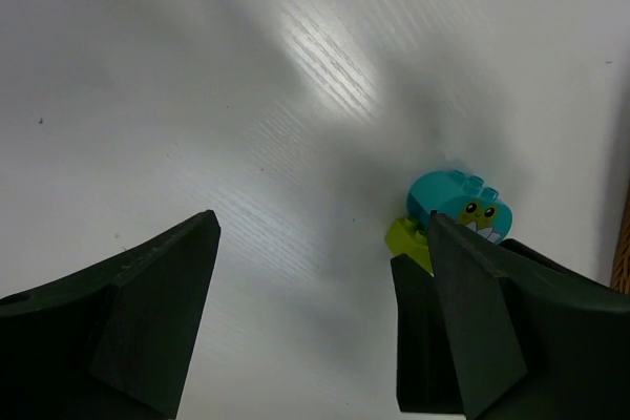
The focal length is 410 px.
Which half of the photo could be discarded by mistake without losing the blue-and-lime lego located at (x=458, y=194), right or left? -> Left.
Relative to the gripper in the camera image, which side does the green lego brick located at (x=406, y=238) leave unoccupied, left or right? -> Left.
